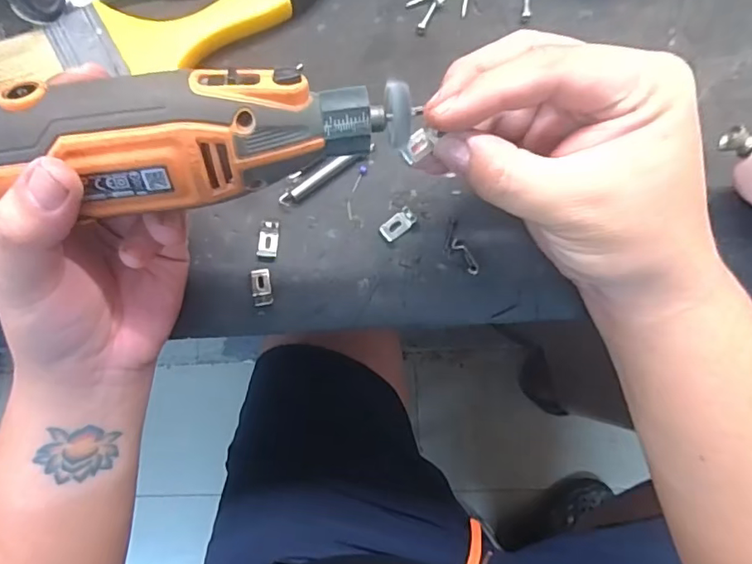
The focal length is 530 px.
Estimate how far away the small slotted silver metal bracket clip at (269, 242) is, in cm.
30.5
